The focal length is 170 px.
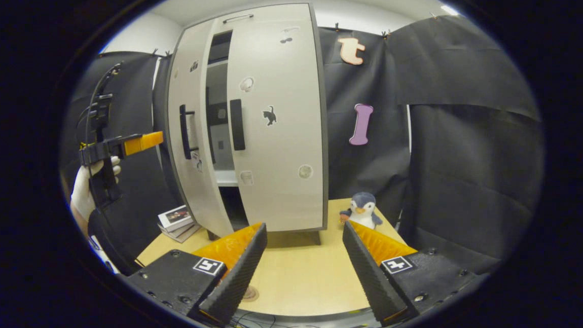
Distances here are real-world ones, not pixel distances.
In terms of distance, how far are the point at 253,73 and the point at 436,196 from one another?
41.48 inches

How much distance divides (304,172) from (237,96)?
0.980 ft

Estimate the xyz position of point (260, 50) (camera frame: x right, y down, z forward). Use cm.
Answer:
(-9.0, -34.6, 33.4)

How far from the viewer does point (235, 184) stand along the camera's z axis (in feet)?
1.68

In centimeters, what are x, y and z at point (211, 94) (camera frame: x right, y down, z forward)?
(-39.9, -38.3, 66.4)

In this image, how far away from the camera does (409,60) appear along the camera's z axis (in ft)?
2.00

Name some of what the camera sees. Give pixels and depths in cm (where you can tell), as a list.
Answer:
- penguin plush (362, 209): 56.4 cm
- wooden table (300, 274): 44.7 cm
- pale grey cabinet (275, 127): 40.5 cm
- small round disc (250, 293)

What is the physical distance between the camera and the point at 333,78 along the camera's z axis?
0.86 metres

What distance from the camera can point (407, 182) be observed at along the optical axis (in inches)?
37.49

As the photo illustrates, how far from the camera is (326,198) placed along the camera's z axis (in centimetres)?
50.2

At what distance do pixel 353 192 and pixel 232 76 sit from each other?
106.7 centimetres

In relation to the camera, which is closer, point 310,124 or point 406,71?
point 310,124

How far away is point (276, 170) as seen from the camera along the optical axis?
441mm

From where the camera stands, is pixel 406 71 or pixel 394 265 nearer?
pixel 394 265

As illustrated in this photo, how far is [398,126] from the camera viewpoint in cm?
91.4

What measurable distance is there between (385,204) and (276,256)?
3.157 ft

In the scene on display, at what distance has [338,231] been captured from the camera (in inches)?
26.72

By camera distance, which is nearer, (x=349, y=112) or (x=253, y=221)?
(x=253, y=221)
